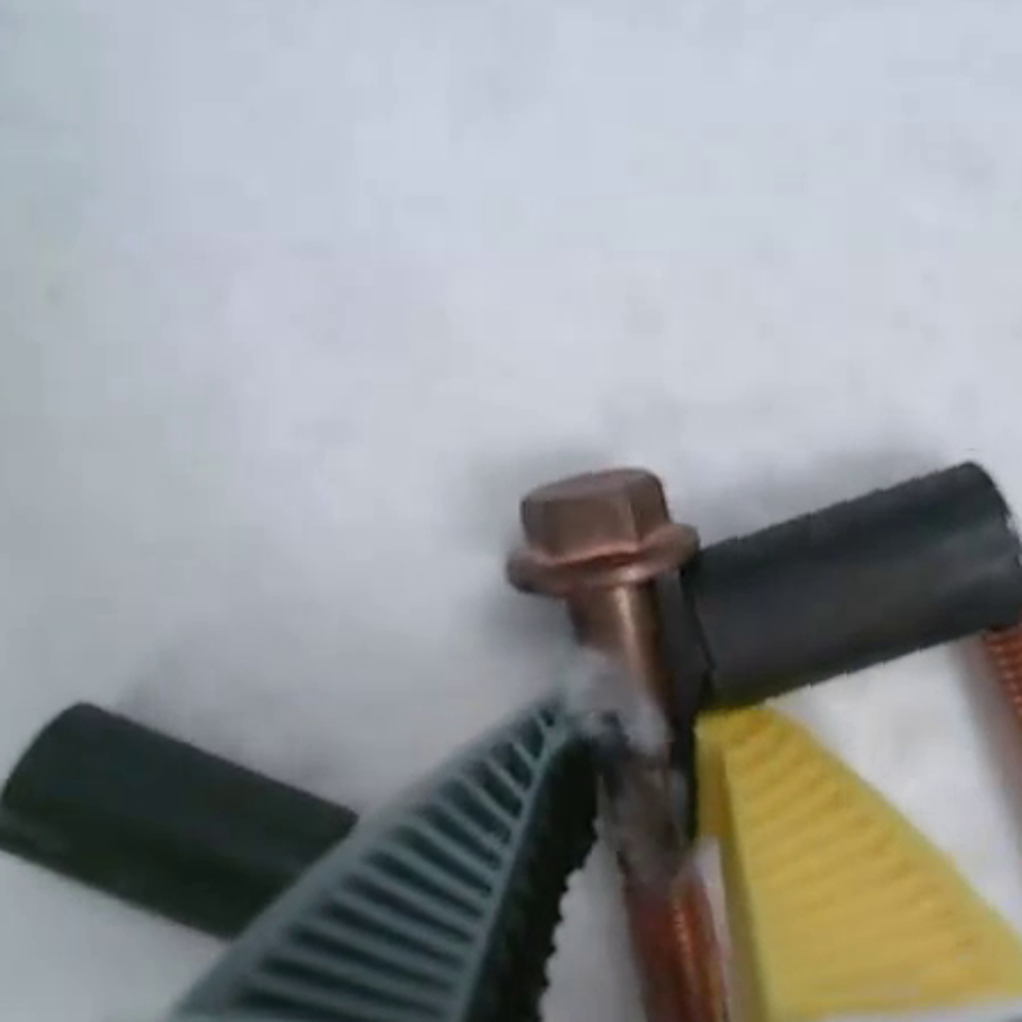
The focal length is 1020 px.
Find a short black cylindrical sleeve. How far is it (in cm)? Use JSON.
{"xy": [847, 579], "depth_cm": 10.9}
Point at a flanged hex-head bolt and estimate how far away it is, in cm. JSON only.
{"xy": [599, 536], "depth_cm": 10.5}
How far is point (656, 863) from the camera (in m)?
0.112
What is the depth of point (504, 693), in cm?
12.8
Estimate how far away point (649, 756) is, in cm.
11.1
